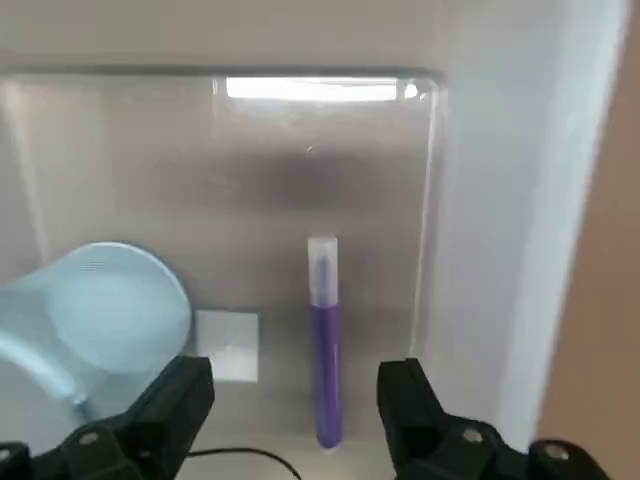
[request] Quick check: the white label wider than 3 inches? Reply YES or NO.
[reply] NO
[request] Estimate the camera's range to the marker. (Unit: inches)
[reply] 8.9 inches
[request] distance from camera to the pencil holder? (Unit: inches)
[reply] 8.9 inches
